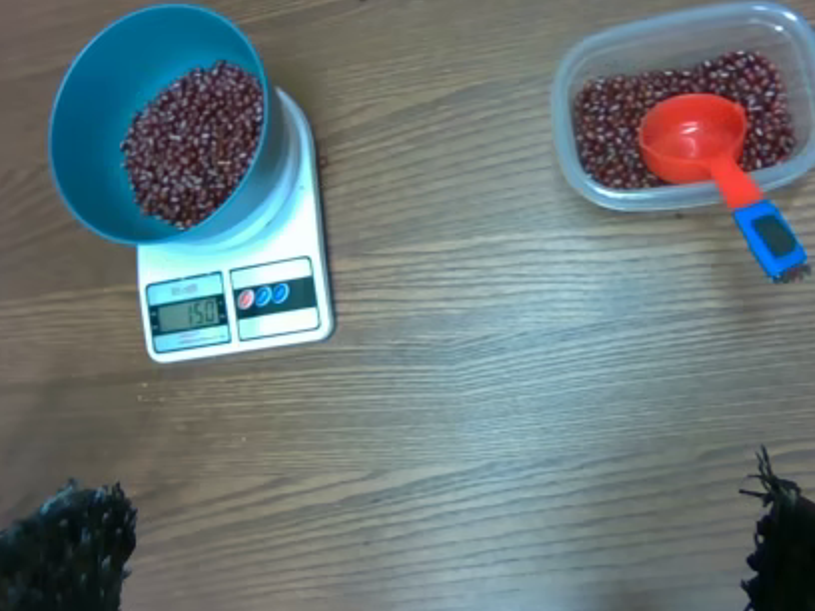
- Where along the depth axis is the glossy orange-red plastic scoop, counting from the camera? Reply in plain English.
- 412 millimetres from the camera.
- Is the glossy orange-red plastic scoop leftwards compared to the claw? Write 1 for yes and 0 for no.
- 0
